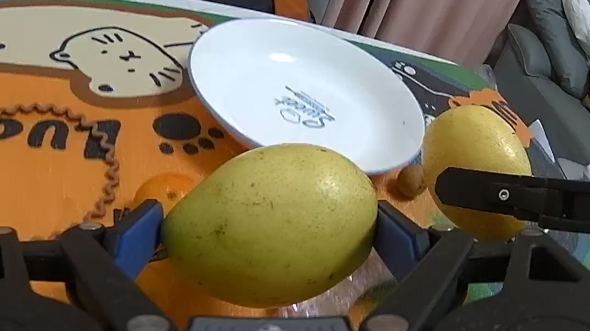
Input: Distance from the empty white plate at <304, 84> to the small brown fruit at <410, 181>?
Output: 14.0 centimetres.
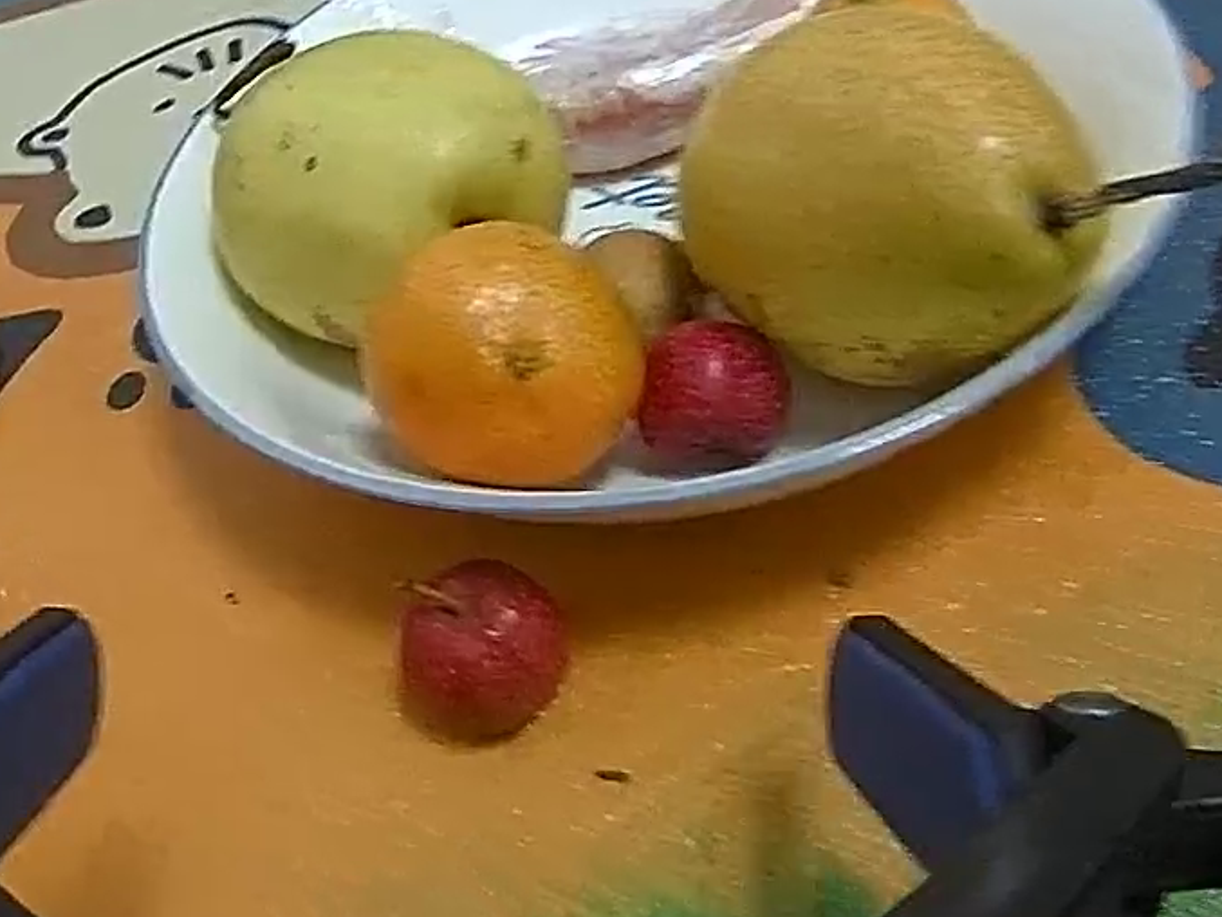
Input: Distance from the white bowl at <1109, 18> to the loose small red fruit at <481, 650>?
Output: 17.0 centimetres.
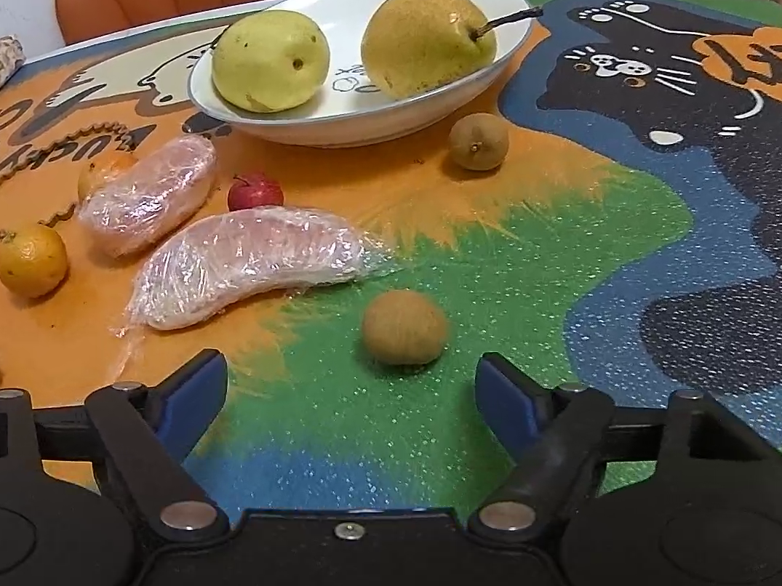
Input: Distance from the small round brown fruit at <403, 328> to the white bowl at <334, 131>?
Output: 10.7 centimetres.
